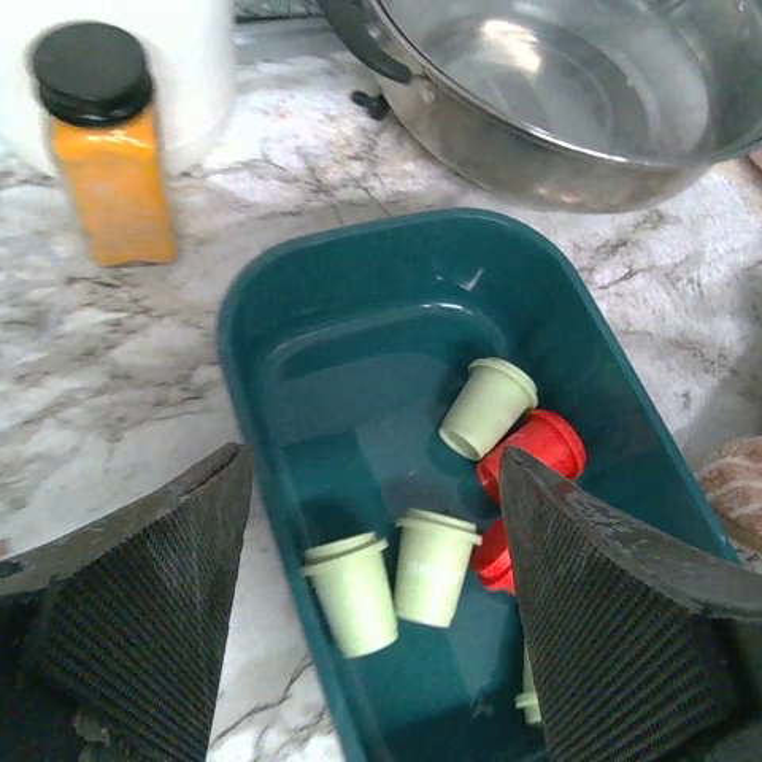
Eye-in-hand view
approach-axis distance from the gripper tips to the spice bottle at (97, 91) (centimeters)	14
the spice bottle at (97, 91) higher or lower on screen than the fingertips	higher
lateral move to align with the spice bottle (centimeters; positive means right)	-10
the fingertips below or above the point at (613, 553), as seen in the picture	above
